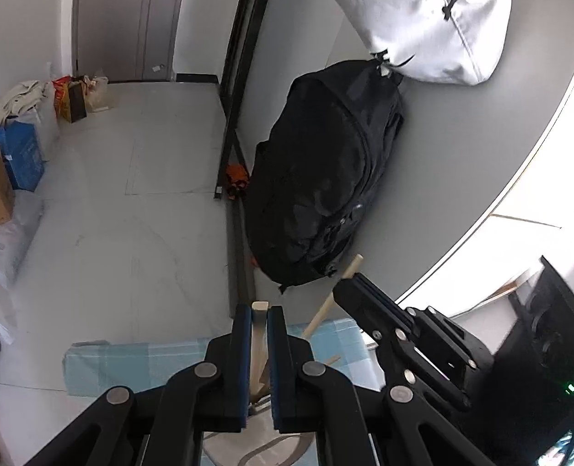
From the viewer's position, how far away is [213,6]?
154.8 cm

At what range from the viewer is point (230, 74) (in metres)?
1.842

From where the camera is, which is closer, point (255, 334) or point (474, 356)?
point (255, 334)

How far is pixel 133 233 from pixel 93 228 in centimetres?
16.5

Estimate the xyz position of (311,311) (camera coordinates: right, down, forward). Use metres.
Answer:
(0.068, 0.212, 0.746)

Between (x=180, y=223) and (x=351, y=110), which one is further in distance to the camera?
(x=180, y=223)

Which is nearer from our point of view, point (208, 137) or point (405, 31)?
point (405, 31)

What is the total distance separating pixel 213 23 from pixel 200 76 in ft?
1.576

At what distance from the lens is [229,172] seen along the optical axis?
3.801 ft

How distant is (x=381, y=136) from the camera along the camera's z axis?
1.268 ft

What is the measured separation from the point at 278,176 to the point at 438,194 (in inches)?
11.09

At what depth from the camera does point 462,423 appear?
3.83 inches

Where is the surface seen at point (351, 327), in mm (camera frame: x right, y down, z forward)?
(110, 156, 445)

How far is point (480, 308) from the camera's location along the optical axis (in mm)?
1164

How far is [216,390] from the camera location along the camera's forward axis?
0.230ft

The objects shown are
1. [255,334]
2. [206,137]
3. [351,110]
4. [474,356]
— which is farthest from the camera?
[206,137]

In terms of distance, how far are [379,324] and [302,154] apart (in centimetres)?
34.7

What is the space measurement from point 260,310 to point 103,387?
0.308m

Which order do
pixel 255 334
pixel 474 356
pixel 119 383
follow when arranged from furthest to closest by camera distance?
pixel 119 383 → pixel 474 356 → pixel 255 334

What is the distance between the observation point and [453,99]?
319mm

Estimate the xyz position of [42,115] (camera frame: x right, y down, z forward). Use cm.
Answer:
(-108.5, -56.1, 83.1)

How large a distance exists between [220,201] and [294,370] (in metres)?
1.121

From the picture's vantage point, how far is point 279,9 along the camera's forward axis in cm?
82.7
